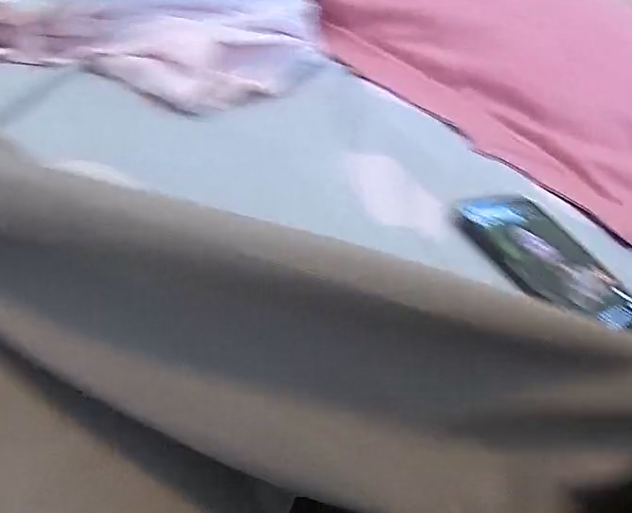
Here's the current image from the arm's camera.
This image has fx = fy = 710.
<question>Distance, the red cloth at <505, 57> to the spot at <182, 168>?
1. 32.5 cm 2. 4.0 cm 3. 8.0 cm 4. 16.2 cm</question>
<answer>1</answer>
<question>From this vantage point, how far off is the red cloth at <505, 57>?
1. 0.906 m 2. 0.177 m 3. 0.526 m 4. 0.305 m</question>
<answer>3</answer>
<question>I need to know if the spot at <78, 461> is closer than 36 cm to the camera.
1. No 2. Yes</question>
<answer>2</answer>
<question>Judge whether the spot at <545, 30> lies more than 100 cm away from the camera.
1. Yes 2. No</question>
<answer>2</answer>
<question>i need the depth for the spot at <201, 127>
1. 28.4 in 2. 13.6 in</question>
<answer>2</answer>
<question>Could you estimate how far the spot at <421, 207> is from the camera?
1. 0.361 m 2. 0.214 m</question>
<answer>1</answer>
